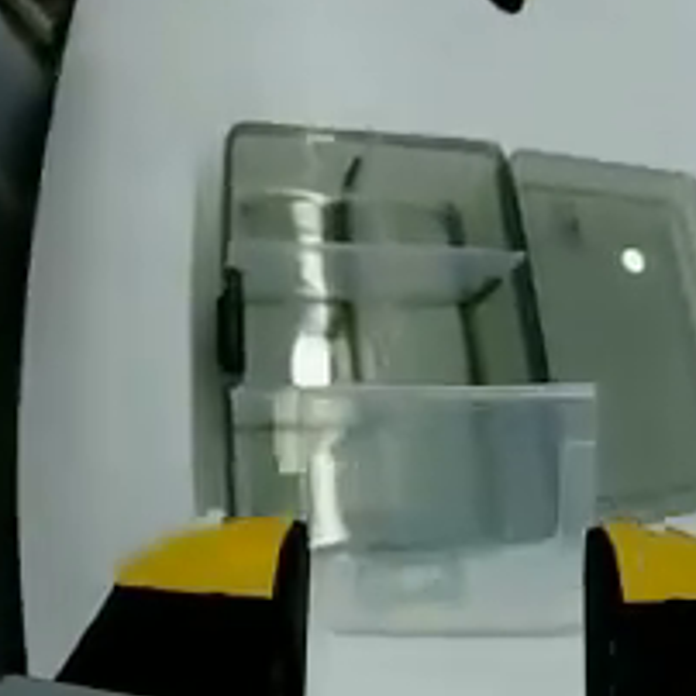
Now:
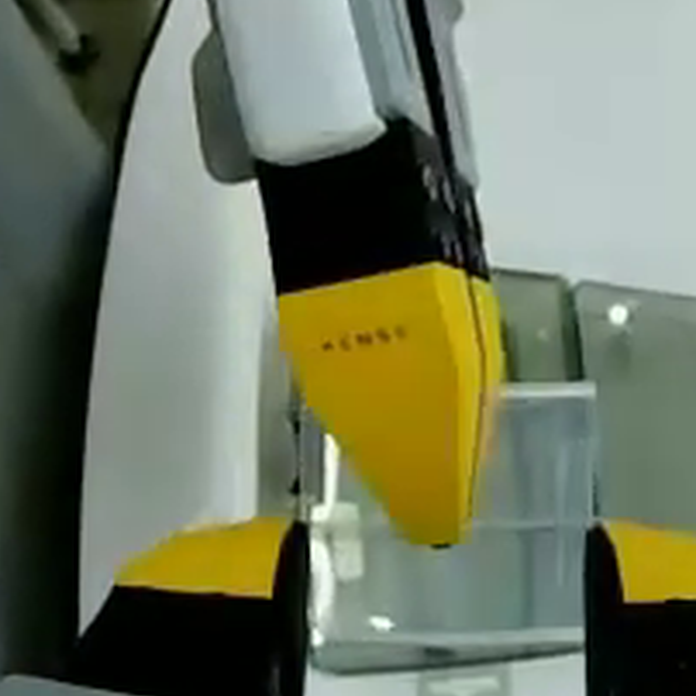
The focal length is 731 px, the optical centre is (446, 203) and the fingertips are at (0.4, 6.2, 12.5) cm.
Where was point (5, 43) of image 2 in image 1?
out of view
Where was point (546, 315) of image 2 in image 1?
[480, 184]
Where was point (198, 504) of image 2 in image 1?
[134, 418]
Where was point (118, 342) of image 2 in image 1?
[51, 246]
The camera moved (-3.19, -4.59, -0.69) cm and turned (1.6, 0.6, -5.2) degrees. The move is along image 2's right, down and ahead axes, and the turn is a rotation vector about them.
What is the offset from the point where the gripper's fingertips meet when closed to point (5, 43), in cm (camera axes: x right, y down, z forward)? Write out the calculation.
In image 1: out of view, so can't triangulate
Depth ~ 22.2 cm
Right of the camera ~ -15.7 cm
Down from the camera ~ -5.7 cm
From the fingertips = (right, down, depth) - fingertips = (-15.7, -5.7, 22.2) - (0.4, 6.2, 12.5) = (-16.1, -11.9, 9.7) cm
Between the fingers? no
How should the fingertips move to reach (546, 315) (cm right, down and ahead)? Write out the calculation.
In image 1: (480, 184)
Lens distortion: small
Without the rotation = (480, 184) rotated by (-1.6, -0.6, 5.2) degrees = (473, 207)
Disparity in y = 207 - 315 = -108 px
Pixels from centre = 207 - 203 = 4 px
Depth = (focal length * move down - pixels from centre * move ahead) / disparity = (731 * (-4.59) - 4 * (-0.69)) / (-108) = (-3355.29 - (-2.76)) / (-108) = -3352.53 / (-108) = 31.0 cm
Right of the camera = (x - centre x) * depth / focal length = (546 - 446) * 31.0 / 731 = 4.2 cm
Down from the camera = (y - centre y) * depth / focal length = (315 - 203) * 31.0 / 731 = 4.7 cm
From the fingertips = (right, down, depth) - fingertips = (4.2, 4.7, 31.0) - (0.4, 6.2, 12.5) = (3.8, -1.5, 18.5) cm
Between the fingers? no
